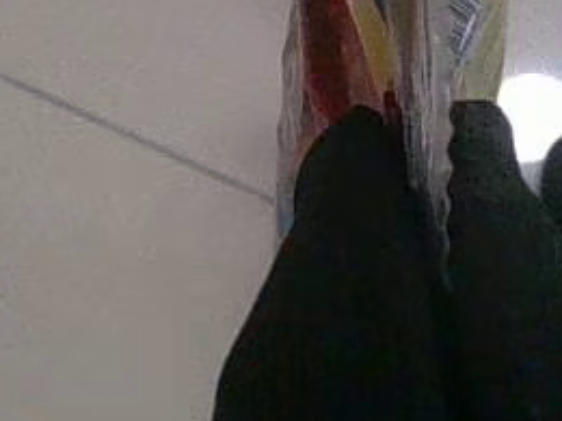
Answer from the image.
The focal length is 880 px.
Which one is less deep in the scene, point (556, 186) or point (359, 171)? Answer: point (359, 171)
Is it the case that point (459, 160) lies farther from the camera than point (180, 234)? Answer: No
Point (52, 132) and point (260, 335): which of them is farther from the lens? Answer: point (52, 132)
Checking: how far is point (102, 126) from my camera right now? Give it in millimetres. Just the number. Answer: 640
